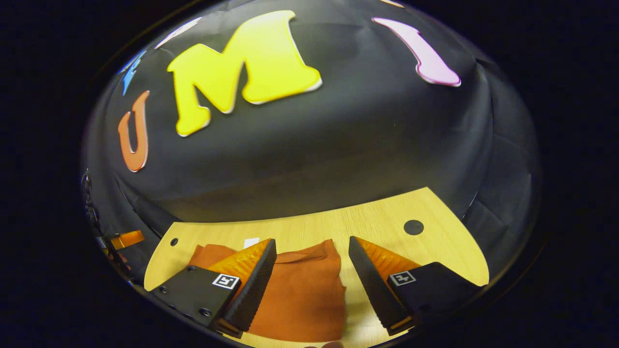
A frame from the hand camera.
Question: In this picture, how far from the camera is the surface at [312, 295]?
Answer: Approximately 0.219 metres.

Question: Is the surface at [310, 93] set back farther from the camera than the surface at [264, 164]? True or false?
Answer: False.

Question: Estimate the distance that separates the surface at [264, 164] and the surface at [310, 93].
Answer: Just about 0.193 metres.

